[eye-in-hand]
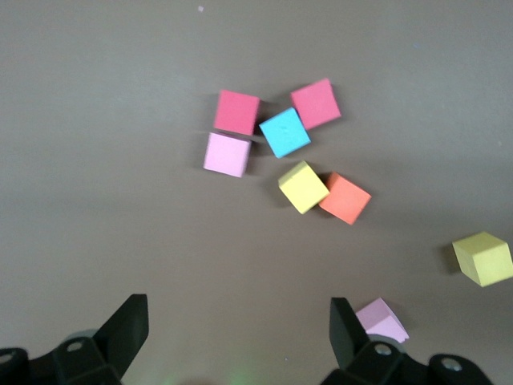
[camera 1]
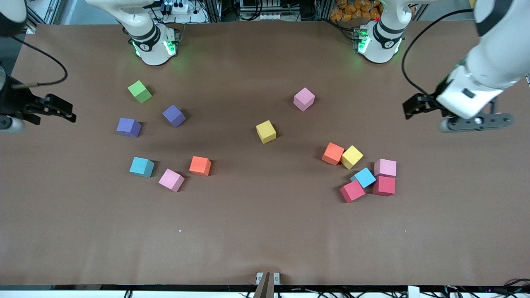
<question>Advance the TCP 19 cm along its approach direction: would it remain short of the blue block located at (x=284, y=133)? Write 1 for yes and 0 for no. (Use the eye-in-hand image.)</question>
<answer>1</answer>
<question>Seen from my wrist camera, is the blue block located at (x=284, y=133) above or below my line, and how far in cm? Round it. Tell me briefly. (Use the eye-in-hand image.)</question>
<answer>Just 13 cm up.</answer>
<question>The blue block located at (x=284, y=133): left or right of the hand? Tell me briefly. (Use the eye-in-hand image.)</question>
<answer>Right, as far as I can tell.</answer>
